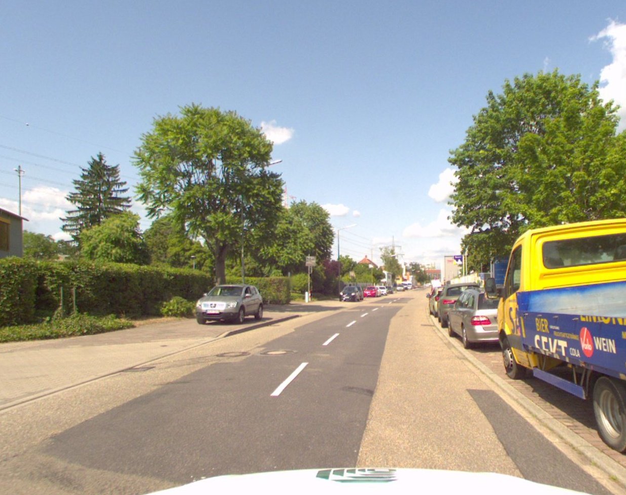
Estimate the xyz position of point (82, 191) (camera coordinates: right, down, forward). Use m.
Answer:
(-29.98, -7.14, 67.96)

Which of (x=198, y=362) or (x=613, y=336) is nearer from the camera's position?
(x=613, y=336)

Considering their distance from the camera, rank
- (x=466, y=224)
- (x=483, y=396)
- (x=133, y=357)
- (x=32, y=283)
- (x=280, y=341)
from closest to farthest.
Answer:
(x=483, y=396) < (x=133, y=357) < (x=280, y=341) < (x=32, y=283) < (x=466, y=224)

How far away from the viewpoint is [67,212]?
71.6 metres

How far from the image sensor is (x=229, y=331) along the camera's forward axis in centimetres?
1691

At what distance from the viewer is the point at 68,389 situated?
8354 millimetres

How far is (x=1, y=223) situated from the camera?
37.9 metres

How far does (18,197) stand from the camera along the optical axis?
1713 inches

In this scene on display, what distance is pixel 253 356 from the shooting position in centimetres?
1115

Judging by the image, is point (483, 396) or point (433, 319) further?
point (433, 319)

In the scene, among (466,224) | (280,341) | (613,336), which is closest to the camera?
(613,336)

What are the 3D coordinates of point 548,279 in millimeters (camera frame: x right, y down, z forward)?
(3325, 447, 6652)

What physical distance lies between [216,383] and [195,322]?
45.2 feet

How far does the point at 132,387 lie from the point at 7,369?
11.2ft

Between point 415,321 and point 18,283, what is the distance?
48.1 ft

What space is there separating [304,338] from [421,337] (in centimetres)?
356

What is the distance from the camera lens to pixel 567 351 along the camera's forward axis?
15.9 feet

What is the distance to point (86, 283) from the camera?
1881 cm

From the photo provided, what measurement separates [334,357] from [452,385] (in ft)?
11.9

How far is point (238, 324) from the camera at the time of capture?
63.8 feet

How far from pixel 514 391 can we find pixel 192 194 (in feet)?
76.9

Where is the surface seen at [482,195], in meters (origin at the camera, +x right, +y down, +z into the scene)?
(9.18, -2.74, 25.97)

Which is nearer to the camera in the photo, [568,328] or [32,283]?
[568,328]
